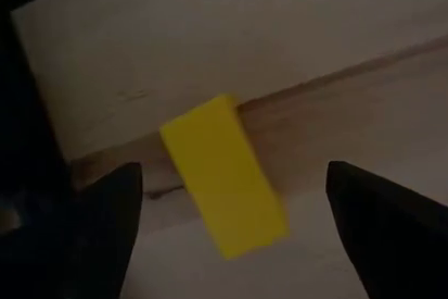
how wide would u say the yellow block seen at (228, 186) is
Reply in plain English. Roughly 29 millimetres.
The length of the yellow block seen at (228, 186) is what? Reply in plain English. My estimate is 59 millimetres.
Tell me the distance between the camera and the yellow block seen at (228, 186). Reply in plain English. Estimated at 138 millimetres.
